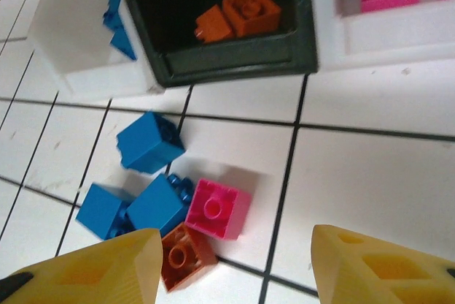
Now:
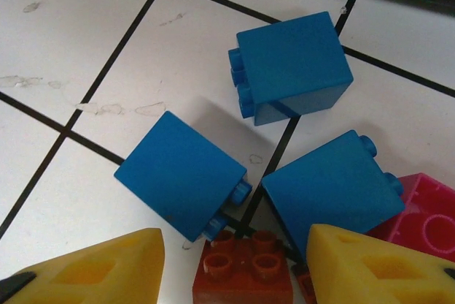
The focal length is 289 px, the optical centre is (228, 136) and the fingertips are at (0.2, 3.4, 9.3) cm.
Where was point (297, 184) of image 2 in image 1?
[140, 207]
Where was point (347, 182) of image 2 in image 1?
[160, 202]
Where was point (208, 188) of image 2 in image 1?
[107, 217]
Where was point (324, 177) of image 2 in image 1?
[151, 201]
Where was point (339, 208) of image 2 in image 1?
[156, 214]
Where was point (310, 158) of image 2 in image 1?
[144, 194]
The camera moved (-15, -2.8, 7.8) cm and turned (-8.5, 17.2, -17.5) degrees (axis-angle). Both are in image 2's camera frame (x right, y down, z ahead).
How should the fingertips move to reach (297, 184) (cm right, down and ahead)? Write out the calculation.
Same point in image 1: (140, 207)
Lens distortion: small
With the camera's turn undone = (140, 207) rotated by (8.5, -17.2, 17.5) degrees = (22, 123)
Parallax in x = 22 − 297 = -275 px
Pixels from centre = 22 − 228 = -206 px
Depth = (focal length × move right − pixels from centre × move ahead) ÷ parallax = (289 × (-15) − (-206) × 7.8) ÷ (-275) = (-4335 − (-1606.8)) ÷ (-275) = -2728.2 ÷ (-275) = 9.9 cm
Right of the camera = (x − centre x) × depth ÷ focal length = (297 − 228) × 9.9 ÷ 289 = 2.4 cm
Down from the camera = (y − centre y) × depth ÷ focal length = (184 − 136) × 9.9 ÷ 289 = 1.6 cm
From the fingertips = (right, down, depth) − fingertips = (2.4, 1.6, 9.9) − (0.2, 3.4, 9.3) = (2.2, -1.8, 0.6) cm
Would the fingertips close on that exact spot? maybe
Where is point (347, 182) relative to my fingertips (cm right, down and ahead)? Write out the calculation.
Same point in image 1: (160, 202)
Lens distortion: small
With the camera's turn undone = (160, 202) rotated by (8.5, -17.2, 17.5) degrees = (49, 124)
Parallax in x = 49 − 347 = -298 px
Pixels from centre = 49 − 228 = -179 px
Depth = (focal length × move right − pixels from centre × move ahead) ÷ parallax = (289 × (-15) − (-179) × 7.8) ÷ (-298) = (-4335 − (-1396.2)) ÷ (-298) = -2938.8 ÷ (-298) = 9.9 cm
Right of the camera = (x − centre x) × depth ÷ focal length = (347 − 228) × 9.9 ÷ 289 = 4.1 cm
Down from the camera = (y − centre y) × depth ÷ focal length = (182 − 136) × 9.9 ÷ 289 = 1.6 cm
From the fingertips = (right, down, depth) − fingertips = (4.1, 1.6, 9.9) − (0.2, 3.4, 9.3) = (3.9, -1.8, 0.6) cm
Would the fingertips close on that exact spot? maybe
